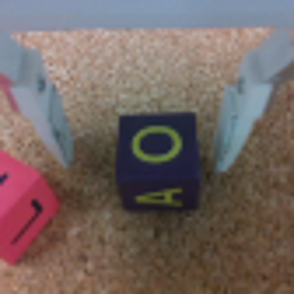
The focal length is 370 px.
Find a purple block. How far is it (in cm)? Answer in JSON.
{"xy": [159, 162], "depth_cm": 15.3}
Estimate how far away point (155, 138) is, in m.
0.160
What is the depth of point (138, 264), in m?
0.163
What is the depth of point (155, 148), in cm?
15.7
